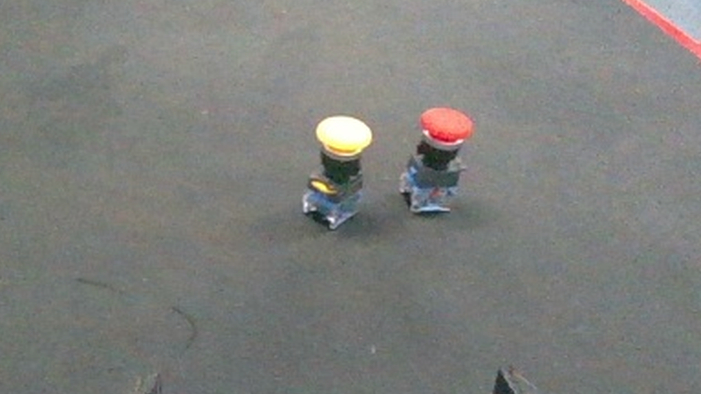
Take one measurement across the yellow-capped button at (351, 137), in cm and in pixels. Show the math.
True size ≈ 4.0 cm
Edge pixels: (317, 137), (372, 137)
Size in pixels = 372 - 317 = 55 px
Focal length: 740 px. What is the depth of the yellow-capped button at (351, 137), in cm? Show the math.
Distance = focal length · true size / size in pixels = 740 · 4.0 / 55 = 53.8 cm
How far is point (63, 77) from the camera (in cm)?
73.3
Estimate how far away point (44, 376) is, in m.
0.440
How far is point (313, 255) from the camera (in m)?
0.541
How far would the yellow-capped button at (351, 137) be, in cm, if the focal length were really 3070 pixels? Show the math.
Distance = focal length · true size / size in pixels = 3070 · 4.0 / 55 = 223.3 cm
